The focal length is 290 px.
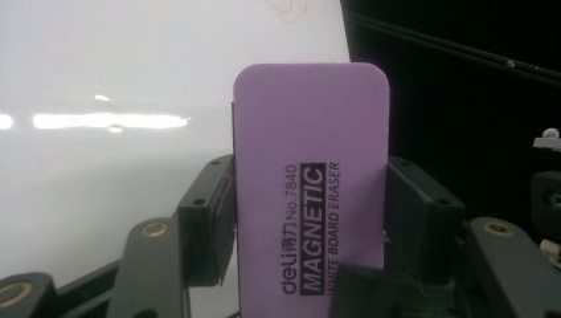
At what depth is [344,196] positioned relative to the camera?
9.1cm

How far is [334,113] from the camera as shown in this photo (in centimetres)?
9.1

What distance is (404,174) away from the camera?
0.269ft

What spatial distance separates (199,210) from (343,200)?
45mm

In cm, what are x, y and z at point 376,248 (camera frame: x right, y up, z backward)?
(3.1, -2.9, -9.2)

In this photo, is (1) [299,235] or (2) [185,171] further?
(2) [185,171]

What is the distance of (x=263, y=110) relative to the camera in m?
0.091

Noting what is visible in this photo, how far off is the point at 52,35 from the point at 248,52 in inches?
4.62

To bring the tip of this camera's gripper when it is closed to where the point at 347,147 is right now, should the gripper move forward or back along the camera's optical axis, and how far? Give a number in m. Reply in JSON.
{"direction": "back", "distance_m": 0.021}

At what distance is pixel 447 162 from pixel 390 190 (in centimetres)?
102.9

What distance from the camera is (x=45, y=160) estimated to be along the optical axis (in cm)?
11.4

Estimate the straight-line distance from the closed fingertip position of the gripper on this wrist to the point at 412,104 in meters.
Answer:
1.017

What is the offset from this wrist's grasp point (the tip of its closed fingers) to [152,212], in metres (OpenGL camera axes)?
(-0.073, -0.020, -0.028)

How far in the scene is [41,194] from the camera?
112 mm

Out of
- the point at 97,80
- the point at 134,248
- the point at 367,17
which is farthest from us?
the point at 367,17

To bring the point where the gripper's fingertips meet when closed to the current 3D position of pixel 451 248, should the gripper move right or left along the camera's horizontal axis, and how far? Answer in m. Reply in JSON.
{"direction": "right", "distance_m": 0.031}

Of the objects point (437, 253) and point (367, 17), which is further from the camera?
point (367, 17)

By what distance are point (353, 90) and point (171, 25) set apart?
0.129 m

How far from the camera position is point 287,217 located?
0.301ft

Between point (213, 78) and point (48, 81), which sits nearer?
point (48, 81)

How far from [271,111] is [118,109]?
8.9cm

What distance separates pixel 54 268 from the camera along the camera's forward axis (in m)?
0.111

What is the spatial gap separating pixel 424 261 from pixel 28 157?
0.467 ft

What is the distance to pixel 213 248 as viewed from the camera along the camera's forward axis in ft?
0.234

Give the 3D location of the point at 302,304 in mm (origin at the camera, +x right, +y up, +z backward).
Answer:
(7, -46, -91)

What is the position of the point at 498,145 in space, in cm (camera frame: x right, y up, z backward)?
(65.5, 4.0, -85.0)

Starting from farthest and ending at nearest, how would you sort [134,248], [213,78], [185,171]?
[213,78] > [185,171] > [134,248]
